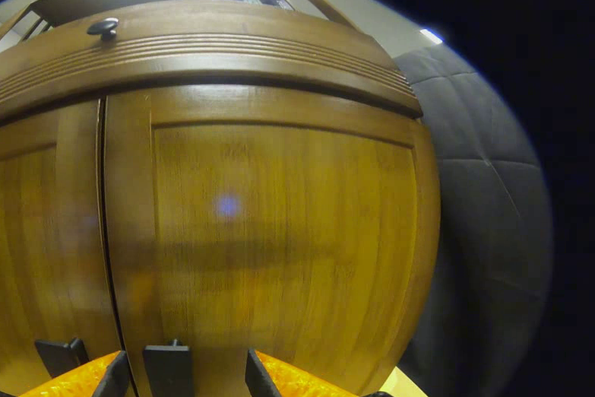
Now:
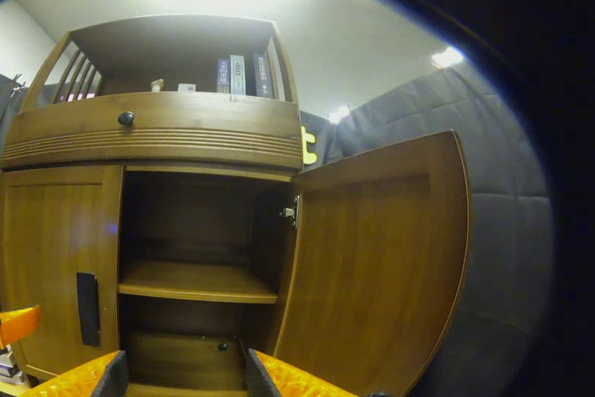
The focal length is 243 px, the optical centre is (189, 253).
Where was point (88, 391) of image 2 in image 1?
on the gripper
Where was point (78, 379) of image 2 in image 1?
on the gripper
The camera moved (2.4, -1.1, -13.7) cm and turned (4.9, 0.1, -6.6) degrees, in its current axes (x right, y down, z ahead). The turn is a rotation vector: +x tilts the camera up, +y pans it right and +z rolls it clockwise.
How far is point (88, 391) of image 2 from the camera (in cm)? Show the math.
Same point in image 1: it moves with the camera, so can't triangulate
Depth ≈ 8.8 cm
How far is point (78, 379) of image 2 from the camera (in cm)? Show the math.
Same point in image 1: it moves with the camera, so can't triangulate
Depth ≈ 9.7 cm
